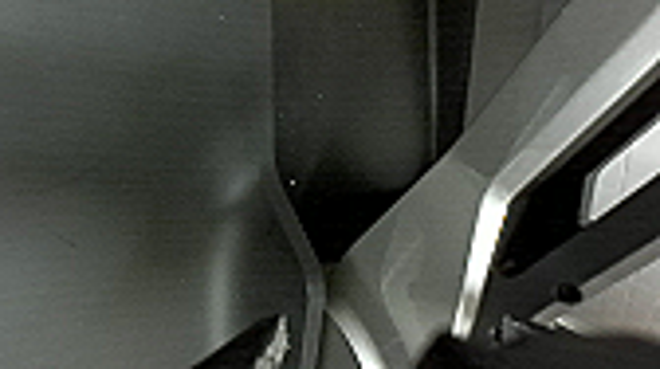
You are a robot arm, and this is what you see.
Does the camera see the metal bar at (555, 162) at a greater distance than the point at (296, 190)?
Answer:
no
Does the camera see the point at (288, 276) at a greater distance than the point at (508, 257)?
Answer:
yes
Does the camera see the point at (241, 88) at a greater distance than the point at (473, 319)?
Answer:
yes
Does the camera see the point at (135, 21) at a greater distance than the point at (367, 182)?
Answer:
no
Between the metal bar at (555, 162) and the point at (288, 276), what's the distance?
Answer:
roughly 125mm
